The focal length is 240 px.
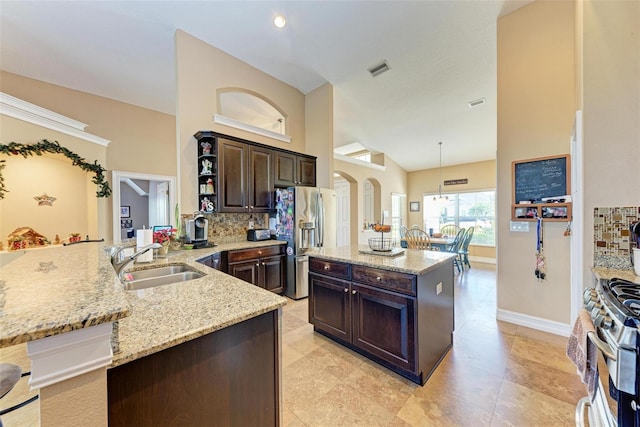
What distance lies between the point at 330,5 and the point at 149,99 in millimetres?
3722

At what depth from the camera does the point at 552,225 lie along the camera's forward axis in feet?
8.45

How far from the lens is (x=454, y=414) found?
1.55 m

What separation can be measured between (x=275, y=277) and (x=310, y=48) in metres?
3.39

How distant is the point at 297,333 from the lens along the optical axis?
259 centimetres

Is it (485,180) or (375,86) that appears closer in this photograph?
(375,86)

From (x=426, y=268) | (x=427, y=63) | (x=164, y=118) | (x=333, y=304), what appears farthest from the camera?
(x=164, y=118)

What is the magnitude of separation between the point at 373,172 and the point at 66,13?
6.08 metres

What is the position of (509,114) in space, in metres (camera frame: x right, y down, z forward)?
(2.22, -1.16, 2.77)

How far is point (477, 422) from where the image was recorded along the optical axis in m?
1.49

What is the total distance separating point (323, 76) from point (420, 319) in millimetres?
3863

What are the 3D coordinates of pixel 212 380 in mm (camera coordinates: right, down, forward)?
(-397, 616, 871)

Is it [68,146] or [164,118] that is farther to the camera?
[164,118]

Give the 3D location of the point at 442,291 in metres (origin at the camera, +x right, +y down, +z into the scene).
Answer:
(1.11, 0.71, 2.14)

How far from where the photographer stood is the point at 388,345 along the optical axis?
1.91 metres

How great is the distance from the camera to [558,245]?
2.54m

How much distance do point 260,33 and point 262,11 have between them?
353mm

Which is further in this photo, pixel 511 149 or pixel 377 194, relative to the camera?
pixel 377 194

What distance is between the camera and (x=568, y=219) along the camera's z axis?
2455 millimetres

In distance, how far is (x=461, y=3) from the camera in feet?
8.56

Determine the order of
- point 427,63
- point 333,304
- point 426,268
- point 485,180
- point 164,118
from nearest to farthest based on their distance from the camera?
point 426,268, point 333,304, point 427,63, point 164,118, point 485,180

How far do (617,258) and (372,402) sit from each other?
1.95 meters

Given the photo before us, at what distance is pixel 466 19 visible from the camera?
280 cm
